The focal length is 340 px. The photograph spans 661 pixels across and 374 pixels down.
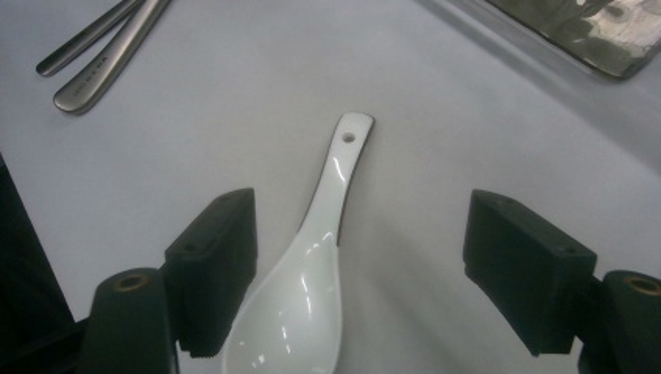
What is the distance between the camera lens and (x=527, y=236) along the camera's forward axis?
0.08 metres

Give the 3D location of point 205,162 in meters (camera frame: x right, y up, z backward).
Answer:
(-0.065, 0.013, -0.176)

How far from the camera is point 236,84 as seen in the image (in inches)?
7.48

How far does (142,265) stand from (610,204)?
0.21 metres

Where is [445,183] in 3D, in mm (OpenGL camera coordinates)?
(53, 2, -156)

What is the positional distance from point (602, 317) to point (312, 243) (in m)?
0.10

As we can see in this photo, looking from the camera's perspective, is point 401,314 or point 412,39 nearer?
point 401,314

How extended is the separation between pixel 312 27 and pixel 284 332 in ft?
0.54

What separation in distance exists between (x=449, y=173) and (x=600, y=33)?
0.09 metres

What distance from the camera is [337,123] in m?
0.17

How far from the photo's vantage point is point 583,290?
2.65 inches

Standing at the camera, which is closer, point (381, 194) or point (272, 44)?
point (381, 194)

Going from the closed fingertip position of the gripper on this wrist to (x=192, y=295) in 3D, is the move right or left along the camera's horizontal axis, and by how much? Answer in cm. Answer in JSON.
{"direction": "left", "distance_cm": 3.6}

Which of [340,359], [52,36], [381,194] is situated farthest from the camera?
[52,36]

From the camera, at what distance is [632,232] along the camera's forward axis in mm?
138

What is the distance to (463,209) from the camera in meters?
0.15

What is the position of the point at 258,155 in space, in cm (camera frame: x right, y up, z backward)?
(-3.6, 1.7, -17.3)

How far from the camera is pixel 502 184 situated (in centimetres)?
15.2

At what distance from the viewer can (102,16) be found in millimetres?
219

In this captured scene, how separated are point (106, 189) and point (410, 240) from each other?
158 mm

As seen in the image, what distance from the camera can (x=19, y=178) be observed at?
0.19 metres

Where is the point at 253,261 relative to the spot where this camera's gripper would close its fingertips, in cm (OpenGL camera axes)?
(-3.1, -1.3, 1.3)

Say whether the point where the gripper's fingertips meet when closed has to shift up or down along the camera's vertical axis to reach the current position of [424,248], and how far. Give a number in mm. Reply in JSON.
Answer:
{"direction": "down", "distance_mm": 18}

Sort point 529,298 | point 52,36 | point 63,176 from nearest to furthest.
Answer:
point 529,298, point 63,176, point 52,36

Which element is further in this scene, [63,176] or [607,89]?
[63,176]

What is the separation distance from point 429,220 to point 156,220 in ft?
0.43

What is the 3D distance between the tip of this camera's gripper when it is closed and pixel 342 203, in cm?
3.3
